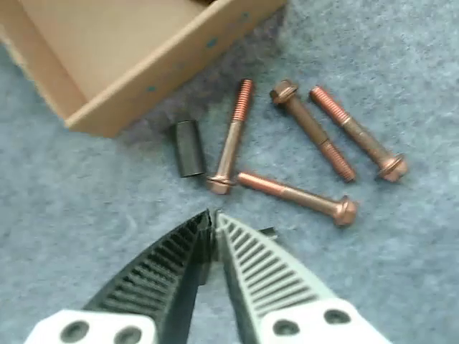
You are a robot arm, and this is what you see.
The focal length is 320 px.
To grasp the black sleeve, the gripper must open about 0.015 m.
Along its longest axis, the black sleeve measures 0.035 m.
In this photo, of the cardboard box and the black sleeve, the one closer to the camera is the cardboard box.
